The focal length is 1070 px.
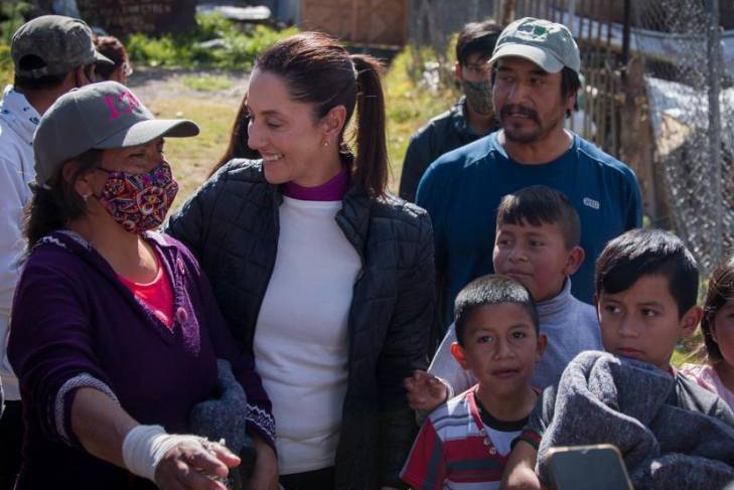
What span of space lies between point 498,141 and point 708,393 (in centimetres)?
128

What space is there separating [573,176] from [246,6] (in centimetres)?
2090

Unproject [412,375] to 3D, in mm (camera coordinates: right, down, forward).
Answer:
(124, 359, 2929)

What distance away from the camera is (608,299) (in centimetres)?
270

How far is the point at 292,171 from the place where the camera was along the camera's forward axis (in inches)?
110

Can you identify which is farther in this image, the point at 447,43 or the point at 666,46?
the point at 447,43

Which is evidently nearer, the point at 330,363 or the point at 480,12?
the point at 330,363

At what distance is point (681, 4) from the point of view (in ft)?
25.4

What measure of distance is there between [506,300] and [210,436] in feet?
2.79

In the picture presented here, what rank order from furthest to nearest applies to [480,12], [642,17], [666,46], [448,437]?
[480,12]
[642,17]
[666,46]
[448,437]

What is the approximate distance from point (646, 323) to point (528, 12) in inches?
296

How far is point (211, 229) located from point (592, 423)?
3.88ft

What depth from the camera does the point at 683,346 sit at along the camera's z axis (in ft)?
19.5

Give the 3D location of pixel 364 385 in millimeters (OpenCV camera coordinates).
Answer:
(-5, 375, 2842)

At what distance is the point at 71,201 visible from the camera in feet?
8.12

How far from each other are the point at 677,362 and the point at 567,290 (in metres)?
2.88

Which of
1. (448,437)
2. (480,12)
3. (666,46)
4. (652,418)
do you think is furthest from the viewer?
(480,12)

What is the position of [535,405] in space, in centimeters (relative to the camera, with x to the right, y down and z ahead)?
(40, 38, 253)

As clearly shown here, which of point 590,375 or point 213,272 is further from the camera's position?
point 213,272

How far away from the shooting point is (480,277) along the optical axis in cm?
305

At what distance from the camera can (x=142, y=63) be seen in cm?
1696

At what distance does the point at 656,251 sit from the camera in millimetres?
2680

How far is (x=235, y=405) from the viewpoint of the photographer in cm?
248
